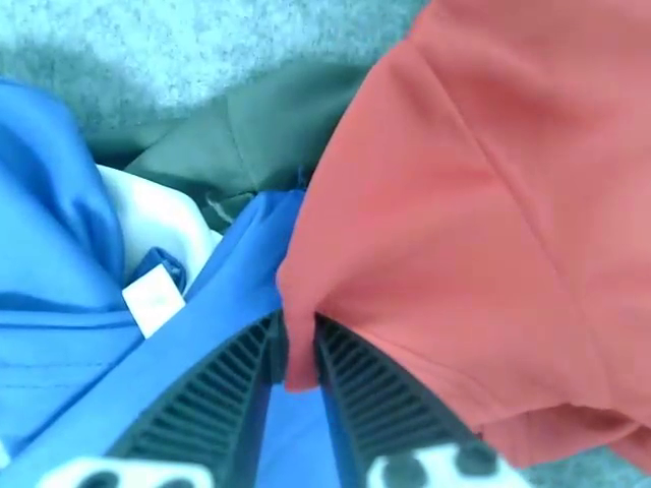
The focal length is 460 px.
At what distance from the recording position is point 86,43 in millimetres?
163

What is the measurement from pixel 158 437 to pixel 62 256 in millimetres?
72

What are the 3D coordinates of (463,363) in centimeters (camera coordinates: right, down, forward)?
(4.8, 4.1, 15.9)

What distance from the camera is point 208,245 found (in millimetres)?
148

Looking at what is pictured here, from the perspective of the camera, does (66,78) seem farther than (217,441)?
Yes

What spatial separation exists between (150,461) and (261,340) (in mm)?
46

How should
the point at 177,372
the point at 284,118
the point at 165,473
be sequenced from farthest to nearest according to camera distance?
the point at 284,118
the point at 177,372
the point at 165,473

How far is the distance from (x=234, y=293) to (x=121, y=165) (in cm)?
6.8

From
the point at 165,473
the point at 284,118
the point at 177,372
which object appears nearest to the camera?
the point at 165,473

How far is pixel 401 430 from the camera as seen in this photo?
8.6cm

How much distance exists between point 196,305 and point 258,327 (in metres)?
0.02

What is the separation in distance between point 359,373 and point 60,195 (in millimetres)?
103

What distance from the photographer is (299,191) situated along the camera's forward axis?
0.15 metres

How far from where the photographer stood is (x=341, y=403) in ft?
0.32

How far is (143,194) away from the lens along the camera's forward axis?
0.15 m

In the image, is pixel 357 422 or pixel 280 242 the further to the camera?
pixel 280 242

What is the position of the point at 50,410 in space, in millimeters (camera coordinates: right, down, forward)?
(-75, 45, 126)

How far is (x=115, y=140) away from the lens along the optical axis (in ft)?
0.53

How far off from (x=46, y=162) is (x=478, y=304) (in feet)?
0.48

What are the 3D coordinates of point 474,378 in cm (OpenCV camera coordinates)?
(5.2, 4.7, 16.0)

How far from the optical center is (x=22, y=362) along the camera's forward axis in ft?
0.41

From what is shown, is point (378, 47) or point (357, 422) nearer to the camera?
point (357, 422)

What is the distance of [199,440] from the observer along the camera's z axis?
84 millimetres
